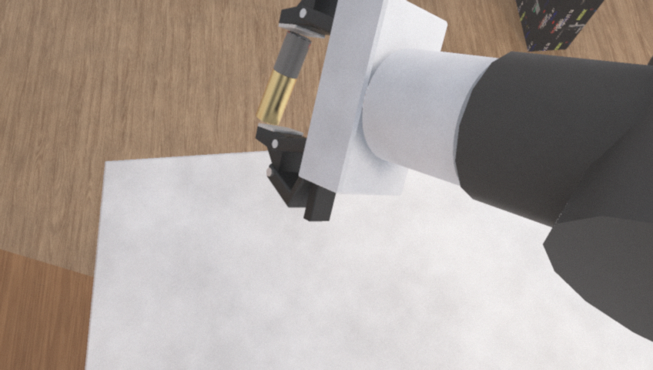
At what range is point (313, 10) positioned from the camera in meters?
0.225

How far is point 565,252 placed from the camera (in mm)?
128

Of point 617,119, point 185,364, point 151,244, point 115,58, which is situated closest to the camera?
point 617,119

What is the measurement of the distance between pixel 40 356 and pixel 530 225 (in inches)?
26.74

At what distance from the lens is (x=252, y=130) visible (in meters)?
1.247

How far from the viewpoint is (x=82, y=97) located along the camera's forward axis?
128.7cm

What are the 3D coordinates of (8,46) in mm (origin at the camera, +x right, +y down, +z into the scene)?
(-907, -395, 1344)

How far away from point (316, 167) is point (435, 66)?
0.219 ft

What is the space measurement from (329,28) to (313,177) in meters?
0.069

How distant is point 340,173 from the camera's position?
7.70 inches

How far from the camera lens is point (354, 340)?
0.293 meters

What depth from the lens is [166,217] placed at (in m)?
0.320

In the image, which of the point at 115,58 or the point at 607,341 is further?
the point at 115,58

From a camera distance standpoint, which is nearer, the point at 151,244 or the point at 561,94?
the point at 561,94

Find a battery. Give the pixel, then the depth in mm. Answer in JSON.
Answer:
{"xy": [283, 78], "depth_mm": 253}

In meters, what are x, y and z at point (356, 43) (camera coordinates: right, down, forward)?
(0.012, -0.058, 0.192)

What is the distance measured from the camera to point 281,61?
251 mm

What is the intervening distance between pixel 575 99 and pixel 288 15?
0.156 m
